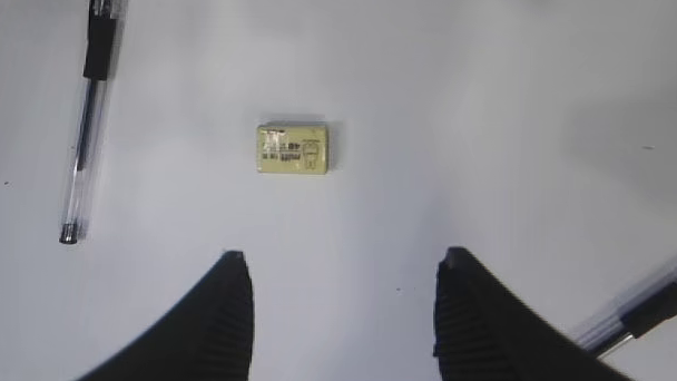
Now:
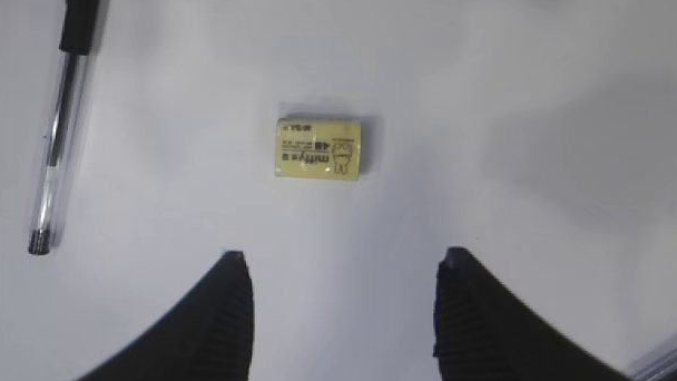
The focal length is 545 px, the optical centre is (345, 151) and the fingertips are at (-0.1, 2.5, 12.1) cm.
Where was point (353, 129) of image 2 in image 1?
[319, 132]
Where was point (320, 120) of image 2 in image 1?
[292, 125]
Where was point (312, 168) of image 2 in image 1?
[286, 165]
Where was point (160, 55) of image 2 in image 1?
[163, 78]
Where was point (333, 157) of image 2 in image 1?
[303, 155]
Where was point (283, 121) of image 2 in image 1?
[262, 128]
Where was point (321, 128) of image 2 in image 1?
[292, 132]
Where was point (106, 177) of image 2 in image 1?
[122, 179]
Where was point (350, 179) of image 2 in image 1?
[318, 174]
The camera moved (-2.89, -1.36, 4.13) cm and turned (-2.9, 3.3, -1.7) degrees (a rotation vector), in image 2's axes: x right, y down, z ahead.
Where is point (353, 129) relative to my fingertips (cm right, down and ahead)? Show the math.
Same point in image 1: (319, 132)
Lens distortion: small
With the camera's turn undone = (319, 132) rotated by (2.9, -3.3, 1.7) degrees = (288, 103)
Parallax in x = 288 - 353 = -65 px
Pixels from centre = 288 - 345 = -57 px
Depth = (focal length × move right - pixels from centre × move ahead) / parallax = (545 × (-2.89) - (-57) × 4.13) / (-65) = (-1575.05 - (-235.41)) / (-65) = -1339.64 / (-65) = 20.6 cm
Right of the camera = (x - centre x) × depth / focal length = (353 - 345) × 20.6 / 545 = 0.3 cm
Down from the camera = (y - centre y) × depth / focal length = (129 - 151) × 20.6 / 545 = -0.8 cm
From the fingertips = (right, down, depth) - fingertips = (0.3, -0.8, 20.6) - (-0.1, 2.5, 12.1) = (0.4, -3.3, 8.5) cm
Would the fingertips close on that exact spot? no
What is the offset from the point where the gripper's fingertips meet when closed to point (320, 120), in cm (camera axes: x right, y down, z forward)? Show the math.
Same point in image 1: (292, 125)
Lens distortion: small
With the camera's turn undone = (292, 125) rotated by (2.9, -3.3, 1.7) degrees = (261, 95)
Parallax in x = 261 - 320 = -59 px
Pixels from centre = 261 - 345 = -84 px
Depth = (focal length × move right - pixels from centre × move ahead) / parallax = (545 × (-2.89) - (-84) × 4.13) / (-59) = (-1575.05 - (-346.92)) / (-59) = -1228.13 / (-59) = 20.8 cm
Right of the camera = (x - centre x) × depth / focal length = (320 - 345) × 20.8 / 545 = -1.0 cm
Down from the camera = (y - centre y) × depth / focal length = (120 - 151) × 20.8 / 545 = -1.2 cm
From the fingertips = (right, down, depth) - fingertips = (-1.0, -1.2, 20.8) - (-0.1, 2.5, 12.1) = (-0.9, -3.7, 8.7) cm
Would the fingertips close on that exact spot? no
